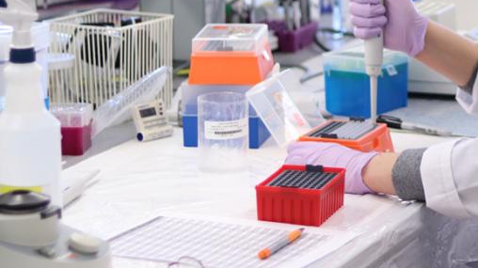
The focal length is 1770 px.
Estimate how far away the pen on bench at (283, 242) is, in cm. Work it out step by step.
Edge pixels: (258, 258), (304, 229)
True size ≈ 6.6 cm
Size in pixels = √((304 - 258)² + (258 - 229)²) = 54 px
Distance from the camera = focal length × true size / size in pixels = 1770 × 6.6 / 54 = 216.3 cm
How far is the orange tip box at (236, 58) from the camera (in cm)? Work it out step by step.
Edge pixels: (190, 55), (273, 55)
True size ≈ 11.8 cm
Size in pixels = 273 - 190 = 83 px
Distance from the camera = focal length × true size / size in pixels = 1770 × 11.8 / 83 = 251.6 cm
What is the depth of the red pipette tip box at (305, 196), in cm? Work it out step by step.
Edge pixels: (255, 195), (344, 195)
True size ≈ 11.1 cm
Size in pixels = 344 - 255 = 89 px
Distance from the camera = focal length × true size / size in pixels = 1770 × 11.1 / 89 = 220.8 cm
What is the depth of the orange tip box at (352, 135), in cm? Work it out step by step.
Edge pixels: (298, 138), (392, 140)
True size ≈ 12.7 cm
Size in pixels = √((392 - 298)² + (140 - 138)²) = 94 px
Distance from the camera = focal length × true size / size in pixels = 1770 × 12.7 / 94 = 239.1 cm
